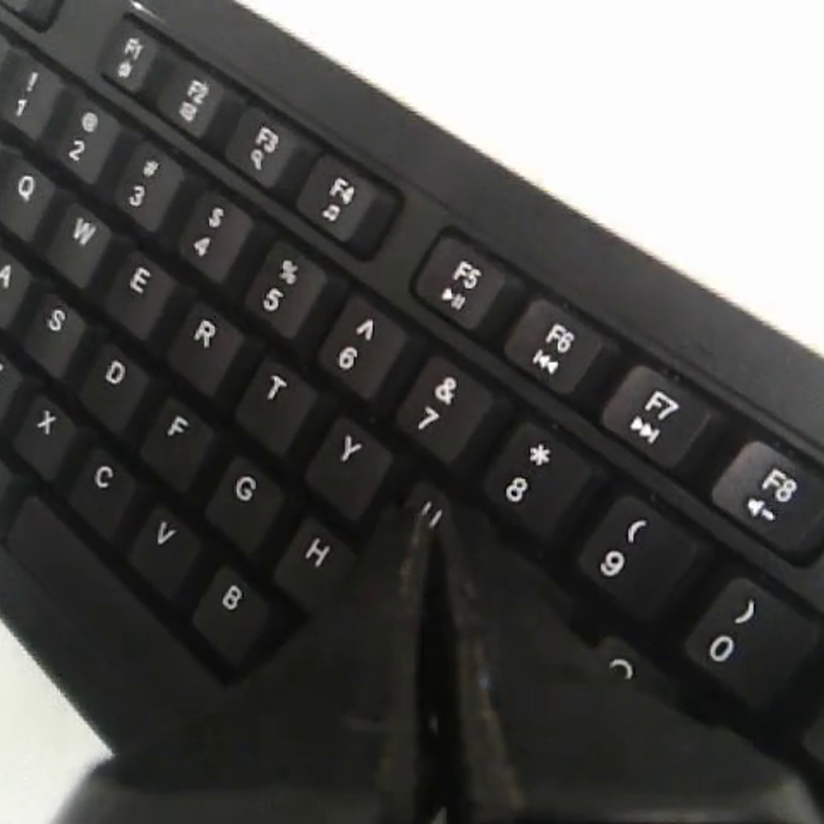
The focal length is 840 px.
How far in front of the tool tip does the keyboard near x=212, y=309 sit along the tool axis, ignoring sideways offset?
The keyboard near x=212, y=309: 5.8 cm.

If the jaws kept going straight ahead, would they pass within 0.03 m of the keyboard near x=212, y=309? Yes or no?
no

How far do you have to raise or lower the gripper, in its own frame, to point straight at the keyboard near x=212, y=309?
You'd move 2.9 cm up.

